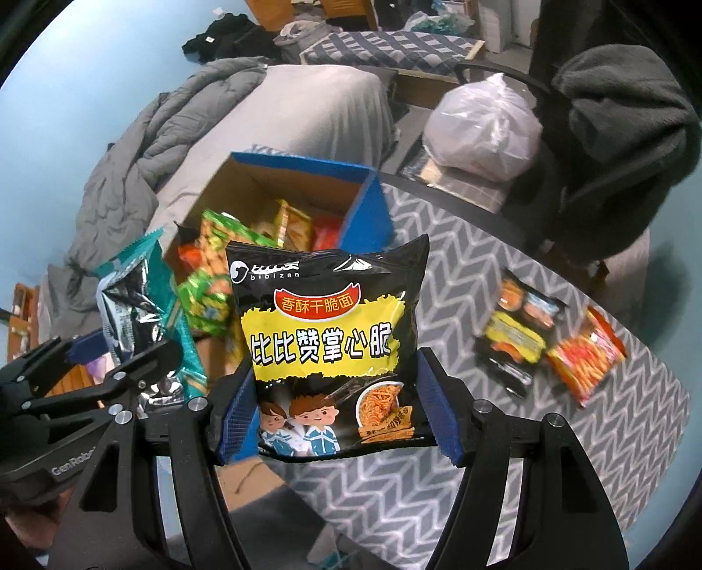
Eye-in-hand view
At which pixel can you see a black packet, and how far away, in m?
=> (329, 338), 0.099 m
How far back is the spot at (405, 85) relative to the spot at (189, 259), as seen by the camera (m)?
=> 0.889
